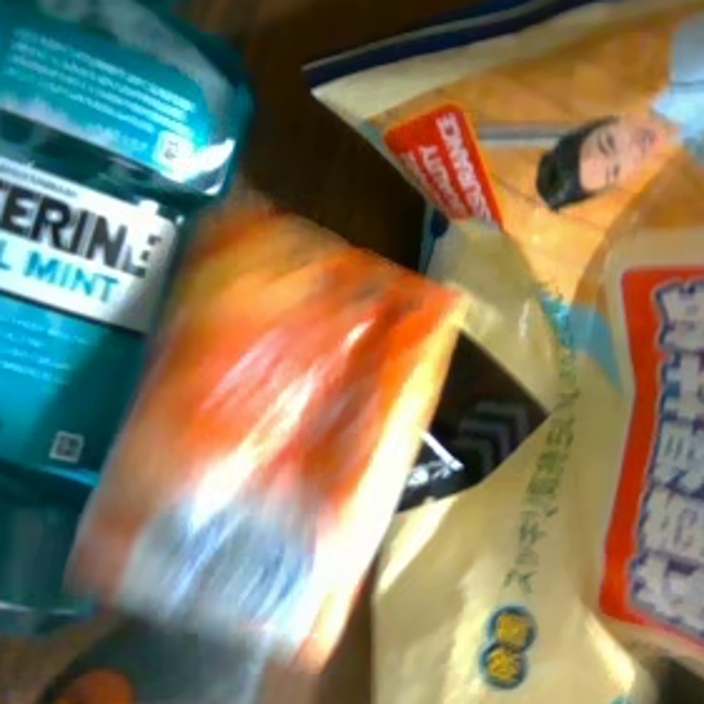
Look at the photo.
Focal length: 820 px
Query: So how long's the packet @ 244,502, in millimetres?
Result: Approximately 83 mm
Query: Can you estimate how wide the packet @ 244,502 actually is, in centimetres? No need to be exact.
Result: Approximately 6 cm
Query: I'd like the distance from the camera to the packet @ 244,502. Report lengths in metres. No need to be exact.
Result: Approximately 0.16 m
